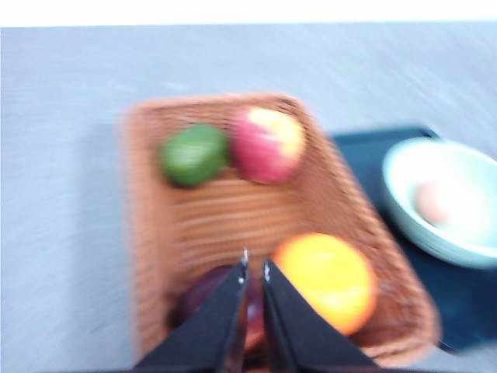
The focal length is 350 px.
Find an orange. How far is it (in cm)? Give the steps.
Pixel: (334, 276)
Endpoints: (297, 235), (369, 316)
Size in the image = sqrt((369 - 297)^2 + (316 - 235)^2) = 108 px
Real size ≈ 7.7 cm
Depth = focal length * real size / size in the image = 350 * 7.7 / 108 = 25.0 cm
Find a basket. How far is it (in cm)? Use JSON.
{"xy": [187, 231], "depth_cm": 33.3}
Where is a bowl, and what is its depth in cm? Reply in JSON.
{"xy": [416, 161], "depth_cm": 38.0}
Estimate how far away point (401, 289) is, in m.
0.262
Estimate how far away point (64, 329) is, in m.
0.275
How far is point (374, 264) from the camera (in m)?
0.286
